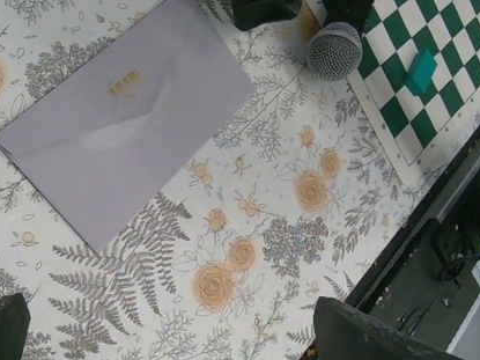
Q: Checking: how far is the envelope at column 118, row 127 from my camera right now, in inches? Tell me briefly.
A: The camera sees the envelope at column 118, row 127 at a depth of 15.1 inches.
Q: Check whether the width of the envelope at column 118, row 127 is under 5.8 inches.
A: yes
